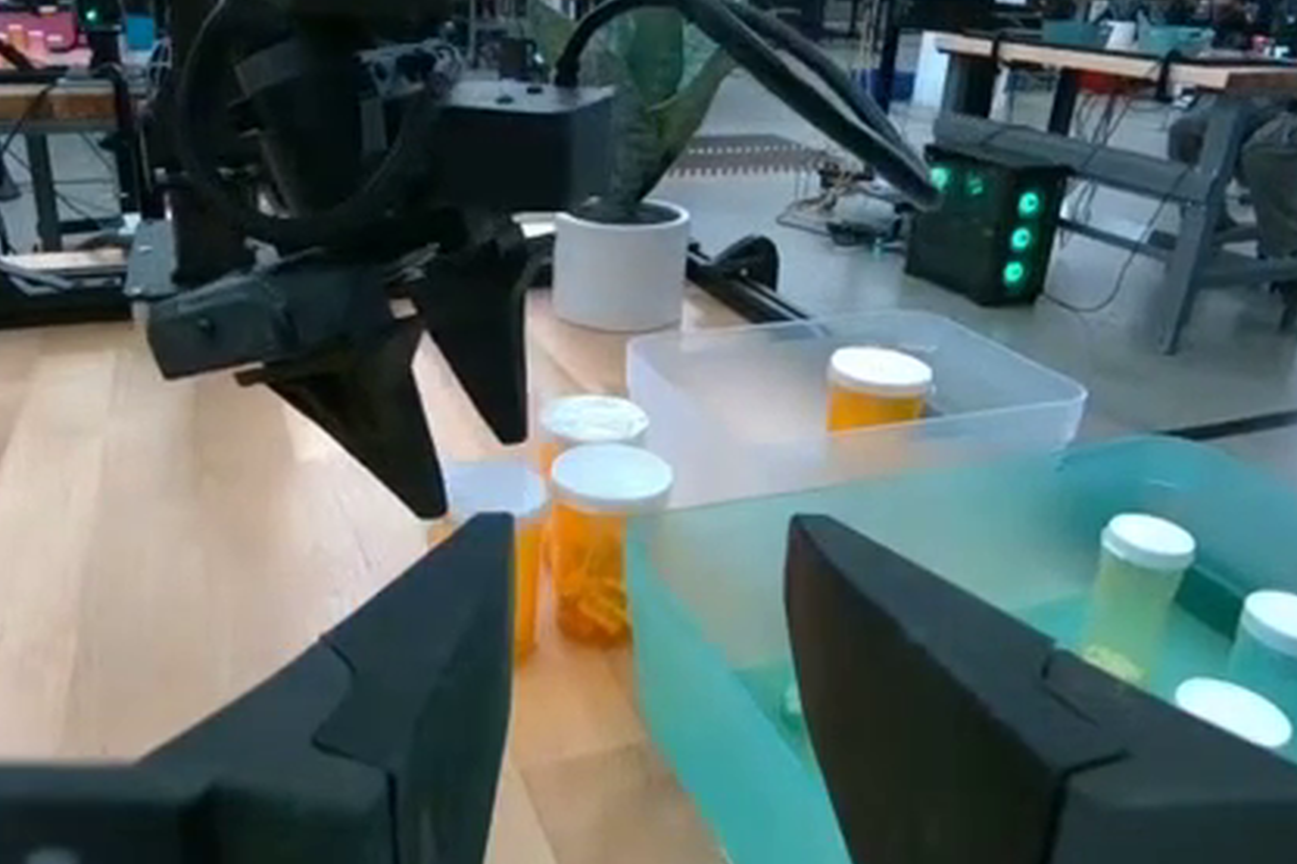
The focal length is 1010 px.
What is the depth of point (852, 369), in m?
0.486
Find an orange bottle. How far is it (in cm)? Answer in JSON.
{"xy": [883, 391], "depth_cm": 47.2}
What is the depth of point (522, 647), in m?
0.390
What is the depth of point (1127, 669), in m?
0.383
